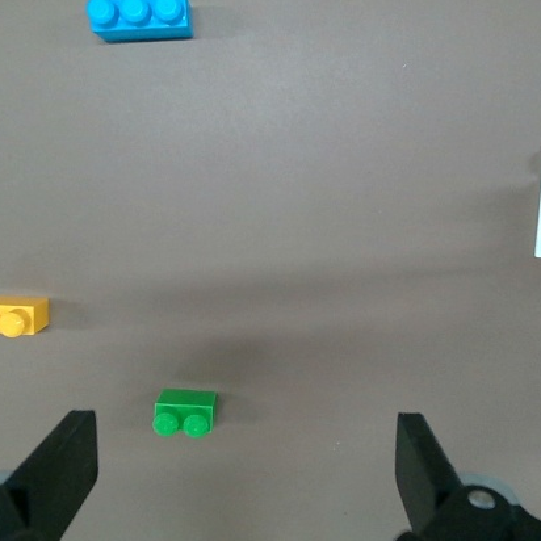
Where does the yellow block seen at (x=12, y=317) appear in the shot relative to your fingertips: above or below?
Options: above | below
above

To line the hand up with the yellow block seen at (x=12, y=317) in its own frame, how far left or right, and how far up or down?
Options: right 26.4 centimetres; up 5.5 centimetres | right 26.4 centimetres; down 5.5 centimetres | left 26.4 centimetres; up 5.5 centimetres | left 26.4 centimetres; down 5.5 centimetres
left 26.4 centimetres; down 5.5 centimetres

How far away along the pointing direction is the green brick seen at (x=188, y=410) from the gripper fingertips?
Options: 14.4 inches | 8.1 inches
14.4 inches

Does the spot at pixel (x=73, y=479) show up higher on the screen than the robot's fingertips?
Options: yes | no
no

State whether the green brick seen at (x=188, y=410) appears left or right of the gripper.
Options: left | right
left

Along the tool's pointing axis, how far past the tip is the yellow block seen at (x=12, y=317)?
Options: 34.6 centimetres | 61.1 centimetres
34.6 centimetres

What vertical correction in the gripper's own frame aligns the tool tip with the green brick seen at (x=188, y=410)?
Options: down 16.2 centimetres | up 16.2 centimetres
down 16.2 centimetres

